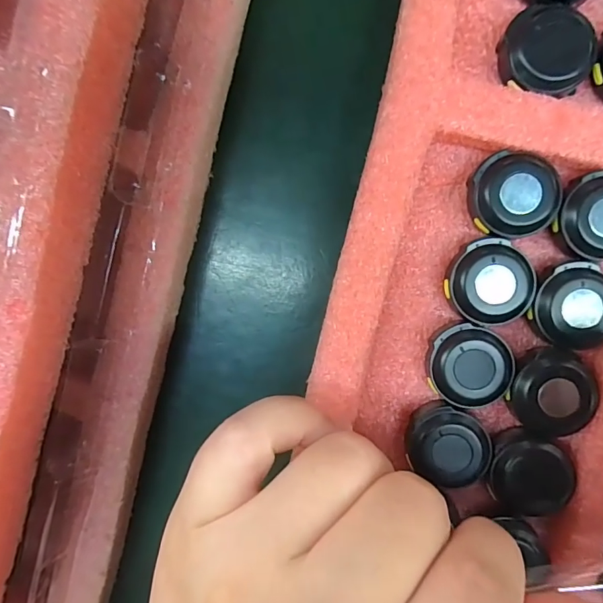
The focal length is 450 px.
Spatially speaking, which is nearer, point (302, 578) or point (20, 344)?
point (302, 578)

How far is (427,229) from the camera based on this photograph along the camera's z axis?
169 mm

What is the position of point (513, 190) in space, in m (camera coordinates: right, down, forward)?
(0.073, -0.038, 0.155)

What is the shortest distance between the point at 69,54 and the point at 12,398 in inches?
3.55

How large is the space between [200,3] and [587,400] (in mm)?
195

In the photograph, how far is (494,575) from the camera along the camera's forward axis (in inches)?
3.84

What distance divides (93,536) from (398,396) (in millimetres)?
130

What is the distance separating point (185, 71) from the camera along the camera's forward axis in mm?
158

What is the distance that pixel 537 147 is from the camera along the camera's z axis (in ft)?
0.50

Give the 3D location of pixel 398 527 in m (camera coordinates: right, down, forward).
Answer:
(0.022, 0.051, 0.100)

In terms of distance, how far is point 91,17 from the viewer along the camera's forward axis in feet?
0.36

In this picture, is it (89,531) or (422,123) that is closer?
(422,123)

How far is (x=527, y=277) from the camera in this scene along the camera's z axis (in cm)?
15.8

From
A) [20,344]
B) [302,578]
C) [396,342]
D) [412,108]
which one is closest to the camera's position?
[302,578]

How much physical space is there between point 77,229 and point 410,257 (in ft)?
0.37

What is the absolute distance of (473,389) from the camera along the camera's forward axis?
0.16 m

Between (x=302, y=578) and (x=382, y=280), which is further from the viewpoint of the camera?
(x=382, y=280)

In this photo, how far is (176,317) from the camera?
18.4cm

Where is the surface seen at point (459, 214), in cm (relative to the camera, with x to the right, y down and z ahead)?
(5.9, -3.3, 16.8)

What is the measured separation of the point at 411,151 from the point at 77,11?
103 millimetres

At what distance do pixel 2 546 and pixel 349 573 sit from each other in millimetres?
111

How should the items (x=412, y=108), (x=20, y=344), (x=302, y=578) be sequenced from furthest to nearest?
(x=412, y=108) → (x=20, y=344) → (x=302, y=578)

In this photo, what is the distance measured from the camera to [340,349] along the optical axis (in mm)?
156
